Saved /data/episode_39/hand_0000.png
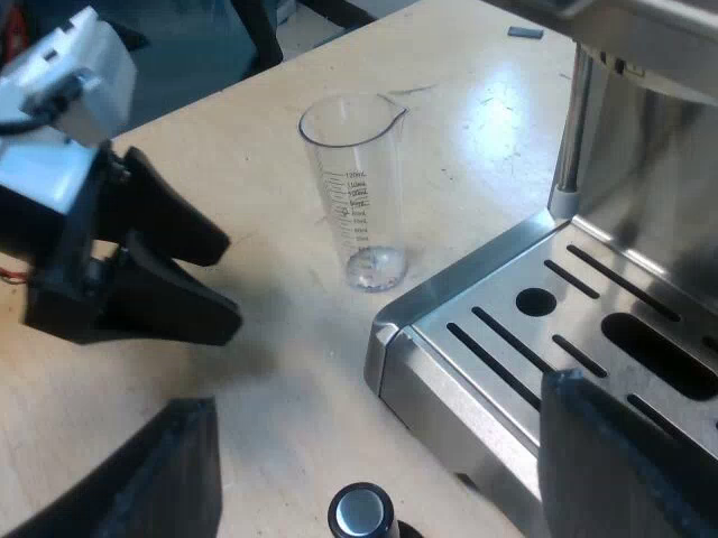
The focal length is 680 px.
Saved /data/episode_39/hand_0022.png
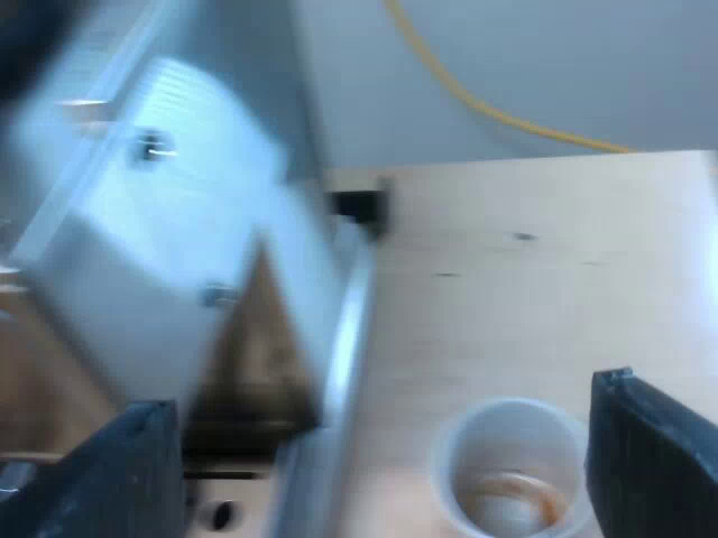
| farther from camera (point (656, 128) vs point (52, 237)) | point (656, 128) |
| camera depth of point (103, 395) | 20.1 centimeters |
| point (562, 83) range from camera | 87.4 centimeters |
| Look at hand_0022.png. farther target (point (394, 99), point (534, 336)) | point (394, 99) |
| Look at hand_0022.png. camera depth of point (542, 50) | 84.7 centimeters |
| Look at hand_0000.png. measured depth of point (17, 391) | 41.1 centimeters |
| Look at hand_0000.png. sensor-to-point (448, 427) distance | 31.0 centimeters |
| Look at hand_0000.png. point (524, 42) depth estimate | 61.8 centimeters |
